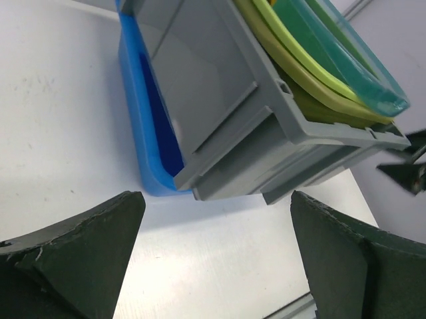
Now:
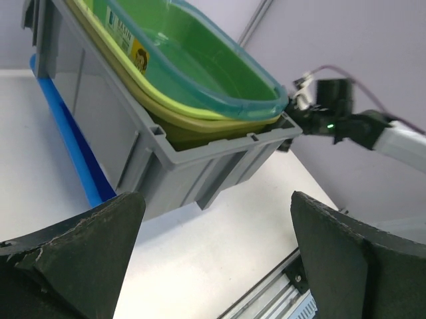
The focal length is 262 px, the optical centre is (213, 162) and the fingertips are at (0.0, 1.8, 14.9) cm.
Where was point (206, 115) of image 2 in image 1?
[338, 87]
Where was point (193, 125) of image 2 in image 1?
[323, 94]
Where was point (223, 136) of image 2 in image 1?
[341, 121]
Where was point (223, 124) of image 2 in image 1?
[352, 106]
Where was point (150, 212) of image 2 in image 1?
[225, 190]
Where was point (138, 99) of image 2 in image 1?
[262, 42]
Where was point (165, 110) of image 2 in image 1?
[296, 64]
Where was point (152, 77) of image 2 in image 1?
[283, 15]
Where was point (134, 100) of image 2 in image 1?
[257, 42]
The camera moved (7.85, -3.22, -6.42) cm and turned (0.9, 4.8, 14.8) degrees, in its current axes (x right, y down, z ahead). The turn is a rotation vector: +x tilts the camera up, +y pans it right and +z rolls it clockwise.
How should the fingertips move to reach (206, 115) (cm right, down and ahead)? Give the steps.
Match in image 1: (338, 87)
Lens distortion: small
With the camera's turn undone = (338, 87) rotated by (-0.9, -4.8, -14.8) degrees = (290, 68)
Disparity in x = 290 − 206 = 84 px
Pixels from centre = 290 − 213 = 77 px
Depth = (focal length × move right − pixels from centre × move ahead) / disparity = (262 × 7.85 − 77 × (-6.42)) / 84 = (2056.7 − (-494.34)) / 84 = 2551.04 / 84 = 30.4 cm
Right of the camera = (x − centre x) × depth / focal length = (206 − 213) × 30.4 / 262 = -0.8 cm
Down from the camera = (y − centre y) × depth / focal length = (115 − 162) × 30.4 / 262 = -5.5 cm
From the fingertips = (right, down, depth) − fingertips = (-0.8, -5.5, 30.4) − (0.0, 1.8, 14.9) = (-0.8, -7.3, 15.5) cm
Would the fingertips close on that exact spot? no
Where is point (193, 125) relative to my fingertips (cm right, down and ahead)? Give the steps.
Match in image 1: (323, 94)
Lens distortion: small
With the camera's turn undone = (323, 94) rotated by (-0.9, -4.8, -14.8) degrees = (278, 78)
Disparity in x = 278 − 193 = 85 px
Pixels from centre = 278 − 213 = 65 px
Depth = (focal length × move right − pixels from centre × move ahead) / disparity = (262 × 7.85 − 65 × (-6.42)) / 85 = (2056.7 − (-417.3)) / 85 = 2474 / 85 = 29.1 cm
Right of the camera = (x − centre x) × depth / focal length = (193 − 213) × 29.1 / 262 = -2.2 cm
Down from the camera = (y − centre y) × depth / focal length = (125 − 162) × 29.1 / 262 = -4.1 cm
From the fingertips = (right, down, depth) − fingertips = (-2.2, -4.1, 29.1) − (0.0, 1.8, 14.9) = (-2.2, -5.9, 14.2) cm
Would the fingertips close on that exact spot? no
